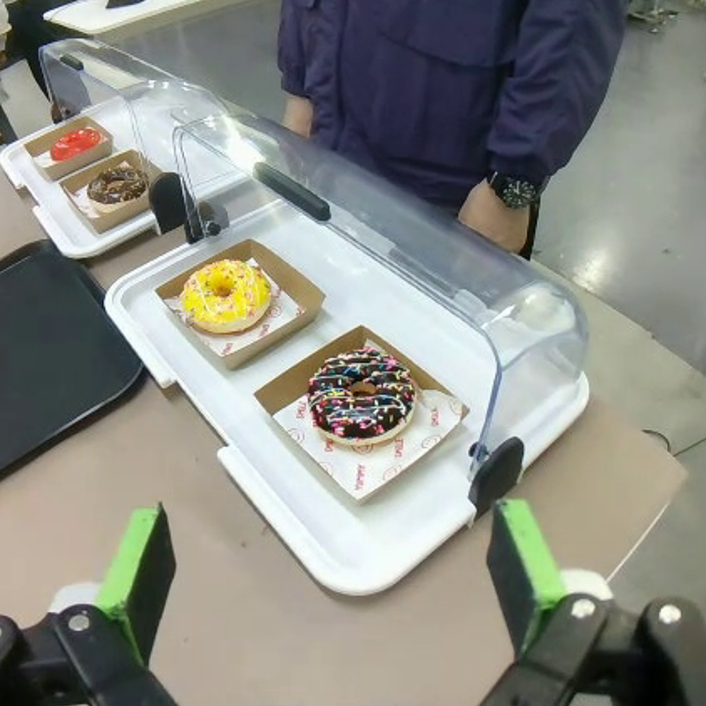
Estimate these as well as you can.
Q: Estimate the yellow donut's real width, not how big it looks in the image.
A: approx. 93 millimetres
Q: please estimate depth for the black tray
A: approx. 643 millimetres
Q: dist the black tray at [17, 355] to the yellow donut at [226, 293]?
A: approx. 258 millimetres
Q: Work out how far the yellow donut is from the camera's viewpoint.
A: approx. 636 millimetres
